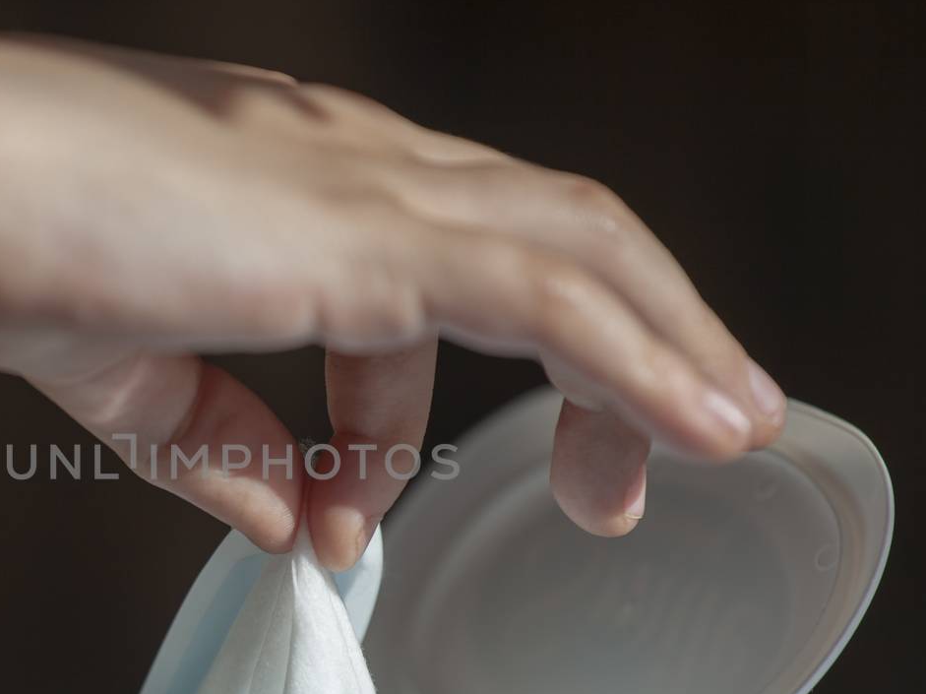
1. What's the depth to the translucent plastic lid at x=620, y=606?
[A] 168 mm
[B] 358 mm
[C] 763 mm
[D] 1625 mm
B
